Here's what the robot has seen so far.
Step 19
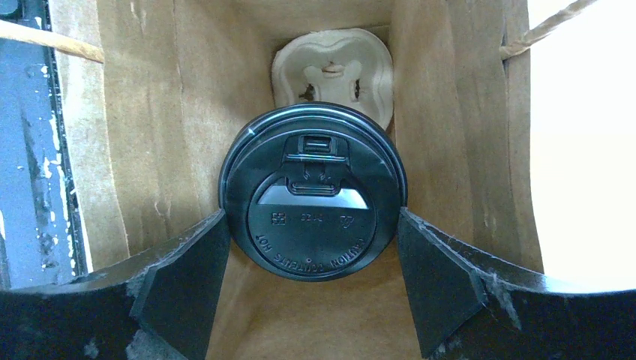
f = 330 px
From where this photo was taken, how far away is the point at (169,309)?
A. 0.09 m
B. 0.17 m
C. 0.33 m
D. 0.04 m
A
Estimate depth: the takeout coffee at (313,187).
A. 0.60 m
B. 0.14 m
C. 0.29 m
B
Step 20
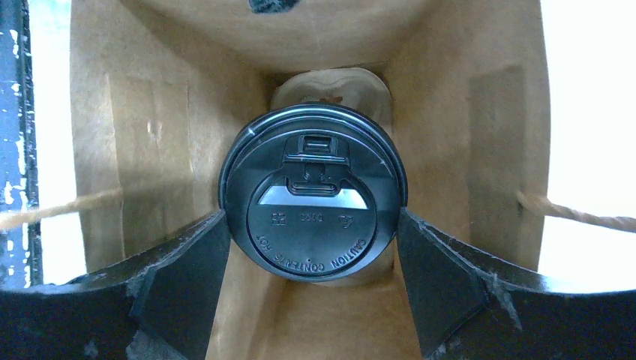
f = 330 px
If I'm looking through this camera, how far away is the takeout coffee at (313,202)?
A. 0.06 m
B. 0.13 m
B
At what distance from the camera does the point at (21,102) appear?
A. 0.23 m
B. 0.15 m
A
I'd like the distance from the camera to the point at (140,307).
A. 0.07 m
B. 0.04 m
A
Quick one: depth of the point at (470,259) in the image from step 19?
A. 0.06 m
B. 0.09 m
B
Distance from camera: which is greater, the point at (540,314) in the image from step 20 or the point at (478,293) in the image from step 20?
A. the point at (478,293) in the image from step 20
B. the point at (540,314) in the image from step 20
A
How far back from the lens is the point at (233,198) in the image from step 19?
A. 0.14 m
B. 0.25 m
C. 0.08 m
A
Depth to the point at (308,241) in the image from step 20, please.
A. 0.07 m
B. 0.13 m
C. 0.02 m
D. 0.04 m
B
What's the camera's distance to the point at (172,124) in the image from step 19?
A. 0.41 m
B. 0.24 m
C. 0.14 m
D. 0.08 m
C
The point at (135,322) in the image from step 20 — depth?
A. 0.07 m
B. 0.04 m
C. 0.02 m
A
